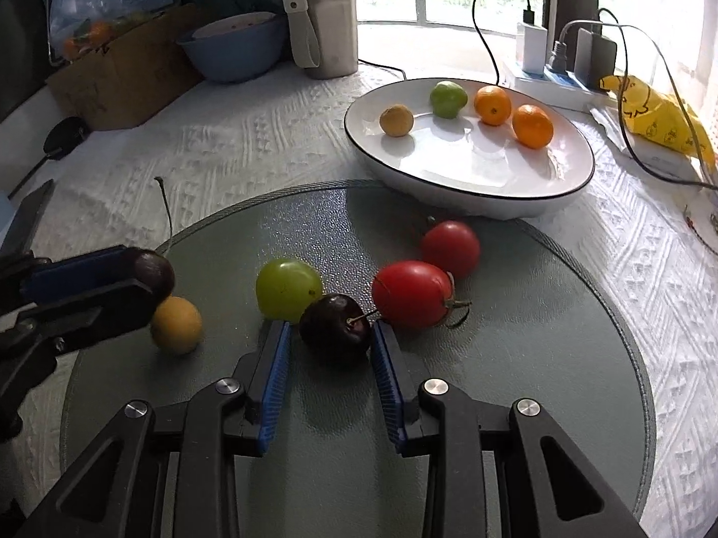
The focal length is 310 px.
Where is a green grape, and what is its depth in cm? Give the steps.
Location: (287, 288)
Edge pixels: (254, 289), (322, 291)
Apparent size = √((322 - 254)² + (291 - 289)²) = 68 px
Physical size ≈ 3.0 cm
Distance = focal length × physical size / apparent size = 310 × 3.0 / 68 = 13.7 cm
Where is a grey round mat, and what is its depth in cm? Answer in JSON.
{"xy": [511, 370], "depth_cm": 10.8}
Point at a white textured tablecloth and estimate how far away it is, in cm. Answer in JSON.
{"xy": [232, 138], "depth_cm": 27.2}
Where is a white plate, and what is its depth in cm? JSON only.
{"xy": [471, 168], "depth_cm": 18.8}
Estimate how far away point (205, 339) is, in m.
0.14
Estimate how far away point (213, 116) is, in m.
0.31
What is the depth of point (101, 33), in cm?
26.2
